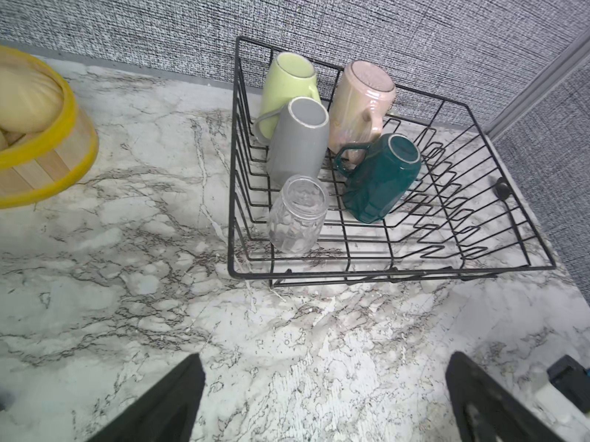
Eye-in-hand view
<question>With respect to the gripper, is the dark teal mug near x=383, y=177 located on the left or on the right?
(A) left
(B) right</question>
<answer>(B)</answer>
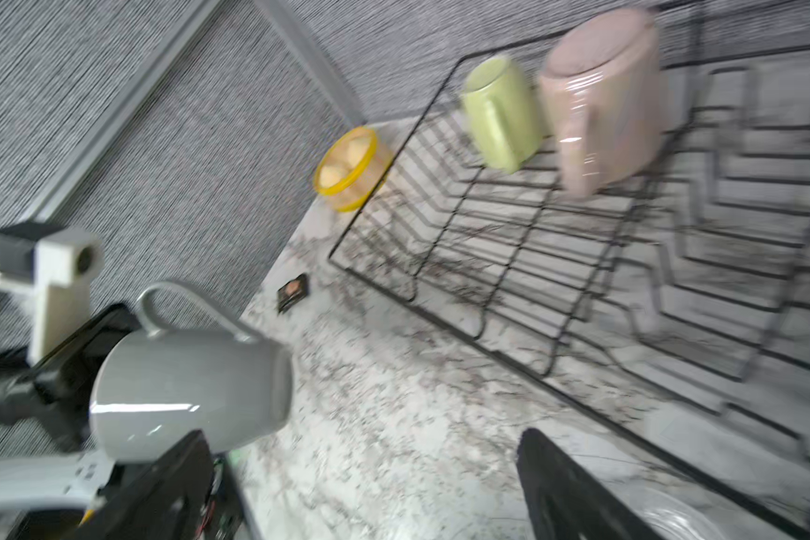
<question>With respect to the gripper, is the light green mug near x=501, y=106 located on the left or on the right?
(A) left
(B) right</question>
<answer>(B)</answer>
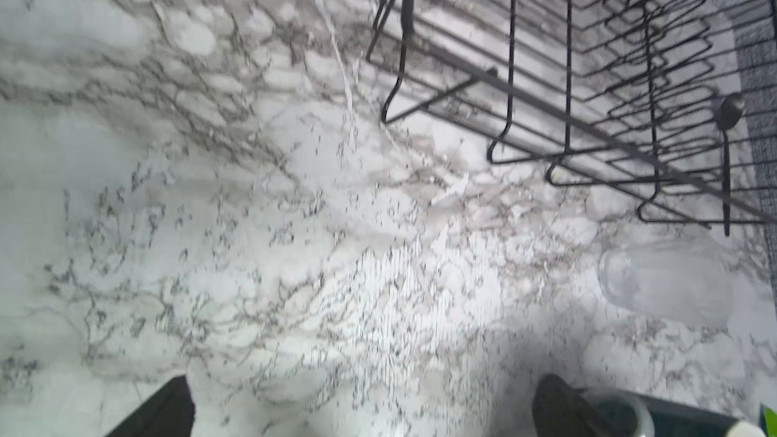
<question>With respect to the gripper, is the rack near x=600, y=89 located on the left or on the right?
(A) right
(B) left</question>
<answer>(A)</answer>
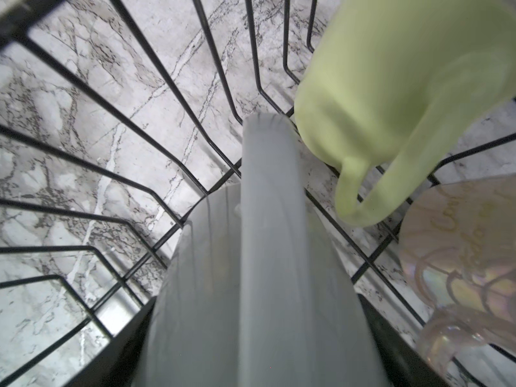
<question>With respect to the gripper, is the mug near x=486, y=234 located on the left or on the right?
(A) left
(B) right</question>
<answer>(B)</answer>
